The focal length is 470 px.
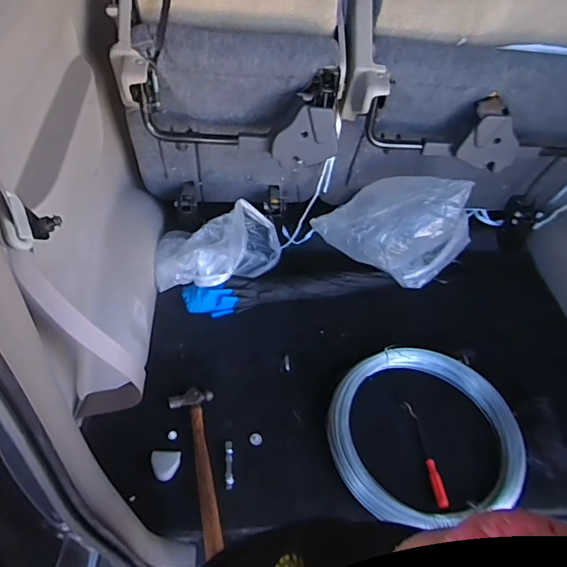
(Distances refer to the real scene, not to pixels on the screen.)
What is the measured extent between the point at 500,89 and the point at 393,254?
1.444 feet

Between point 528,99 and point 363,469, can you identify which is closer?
point 363,469

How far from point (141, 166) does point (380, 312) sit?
2.450ft

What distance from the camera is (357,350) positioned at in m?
1.223

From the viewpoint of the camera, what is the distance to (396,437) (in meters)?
1.051

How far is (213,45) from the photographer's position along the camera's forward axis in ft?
3.058

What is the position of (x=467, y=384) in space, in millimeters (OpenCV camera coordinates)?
(451, 246, 1149)

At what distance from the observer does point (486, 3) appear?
1.012 meters

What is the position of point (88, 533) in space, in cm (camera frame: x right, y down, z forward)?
(-23.8, 30.5, 57.2)

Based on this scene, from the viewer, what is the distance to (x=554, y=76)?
112.2 cm

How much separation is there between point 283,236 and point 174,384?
558 mm

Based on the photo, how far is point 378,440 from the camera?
1029mm

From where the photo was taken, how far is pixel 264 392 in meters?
1.099

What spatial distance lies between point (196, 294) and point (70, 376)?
1.146 feet

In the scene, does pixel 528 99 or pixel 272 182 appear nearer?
pixel 528 99

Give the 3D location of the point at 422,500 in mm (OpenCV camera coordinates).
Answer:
(289, 450, 972)

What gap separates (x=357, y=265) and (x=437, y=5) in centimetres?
63.1

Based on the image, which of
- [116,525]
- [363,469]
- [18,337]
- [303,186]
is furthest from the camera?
[303,186]

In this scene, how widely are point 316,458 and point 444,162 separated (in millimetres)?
873

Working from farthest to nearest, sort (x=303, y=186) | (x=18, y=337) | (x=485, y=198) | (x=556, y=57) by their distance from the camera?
(x=485, y=198)
(x=303, y=186)
(x=556, y=57)
(x=18, y=337)

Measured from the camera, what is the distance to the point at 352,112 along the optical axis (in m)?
1.085

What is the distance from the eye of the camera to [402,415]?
3.558 feet

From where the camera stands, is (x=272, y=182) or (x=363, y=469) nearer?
(x=363, y=469)
